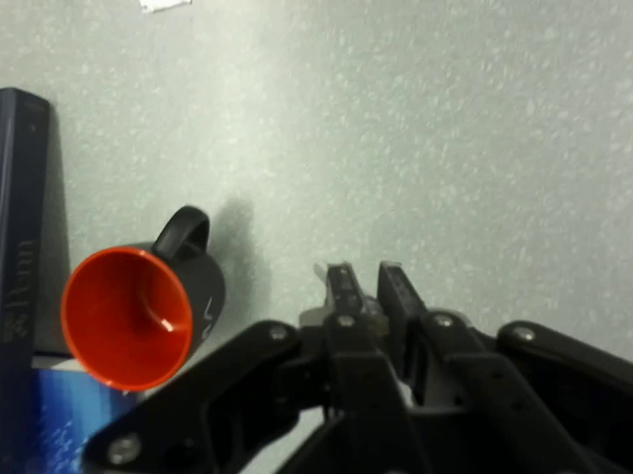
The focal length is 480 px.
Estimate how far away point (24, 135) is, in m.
0.366
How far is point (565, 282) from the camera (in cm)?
31.9
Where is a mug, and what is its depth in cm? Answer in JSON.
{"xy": [145, 288], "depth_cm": 37.5}
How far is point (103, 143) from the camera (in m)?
0.386
